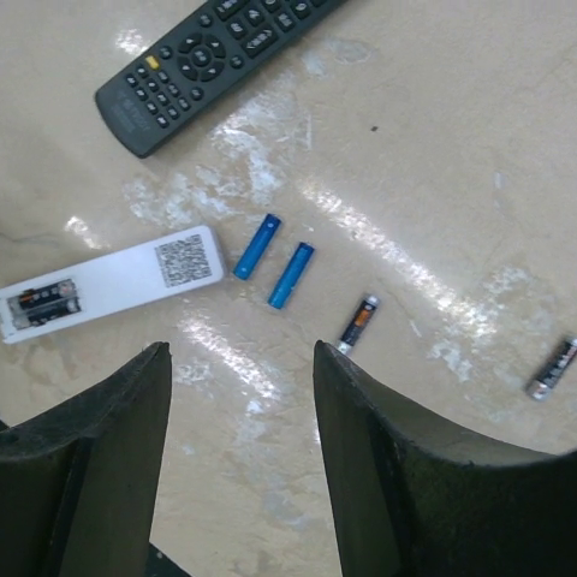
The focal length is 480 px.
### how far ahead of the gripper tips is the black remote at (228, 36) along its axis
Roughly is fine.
The gripper's remaining advance to be level with the black remote at (228, 36) is 0.20 meters.

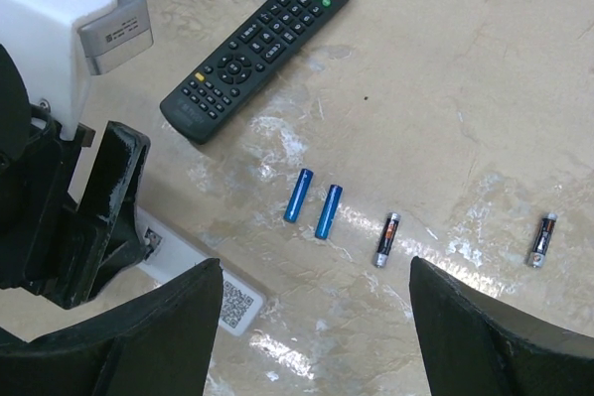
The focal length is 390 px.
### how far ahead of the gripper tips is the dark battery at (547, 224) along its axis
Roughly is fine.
The gripper's remaining advance to be level with the dark battery at (547, 224) is 0.11 meters.

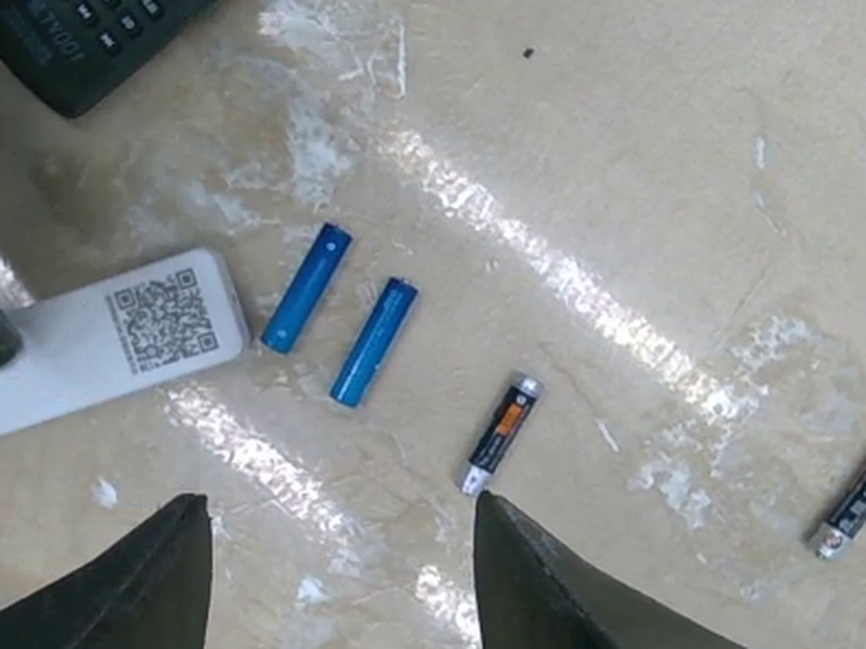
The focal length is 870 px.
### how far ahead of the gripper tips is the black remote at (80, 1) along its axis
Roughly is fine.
The gripper's remaining advance to be level with the black remote at (80, 1) is 0.16 meters.

